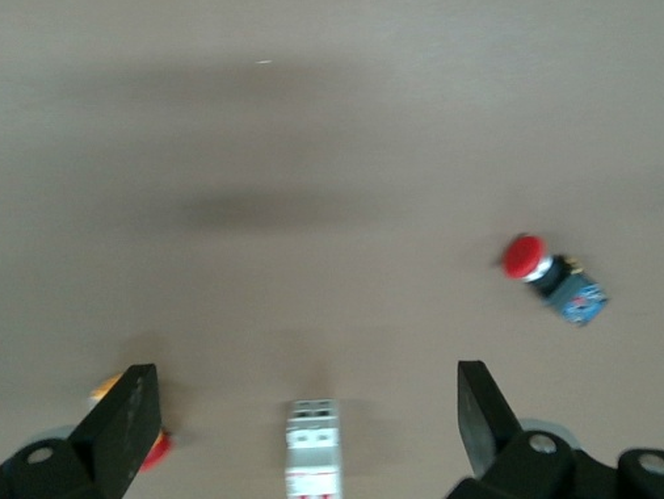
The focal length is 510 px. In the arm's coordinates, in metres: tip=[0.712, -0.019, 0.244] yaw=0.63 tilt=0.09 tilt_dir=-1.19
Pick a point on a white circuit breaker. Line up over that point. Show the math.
White circuit breaker: at (314, 443)
Where the gripper would land: (331, 198)
Error right in the picture ≈ -0.016 m
Error up in the picture ≈ -0.194 m
Picture right, in the arm's axes = (cos(yaw), sin(yaw)) = (cos(0.63), sin(0.63)) = (0.808, 0.589)
Picture up, in the arm's axes = (-sin(yaw), cos(yaw)) = (-0.589, 0.808)
Move = error right * picture right + error up * picture up = -0.016 * (0.808, 0.589) + (-0.194) * (-0.589, 0.808) = (0.101, -0.166) m
Goal = tip + move = (0.712, -0.019) + (0.101, -0.166) = (0.813, -0.185) m
Length of the move = sqrt(0.101^2 + (-0.166)^2) = 0.194 m
Already lined up (within 0.02 m)? 0.194 >= 0.02, so no
